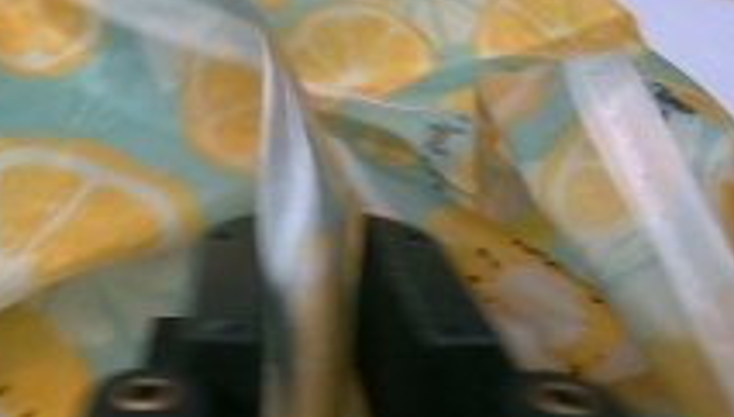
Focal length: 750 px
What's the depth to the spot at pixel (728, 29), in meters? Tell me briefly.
The distance from the camera to the spot at pixel (728, 29) is 0.254 m.
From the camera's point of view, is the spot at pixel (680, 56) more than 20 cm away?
Yes.
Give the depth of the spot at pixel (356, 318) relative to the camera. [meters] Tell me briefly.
From the viewpoint of this photo, the spot at pixel (356, 318) is 0.094 m away.
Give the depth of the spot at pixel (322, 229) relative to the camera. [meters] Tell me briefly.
The z-distance from the camera to the spot at pixel (322, 229) is 0.095 m.
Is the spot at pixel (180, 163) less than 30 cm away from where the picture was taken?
Yes.
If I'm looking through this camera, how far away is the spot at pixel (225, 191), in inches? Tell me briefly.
The camera sees the spot at pixel (225, 191) at a depth of 4.4 in.
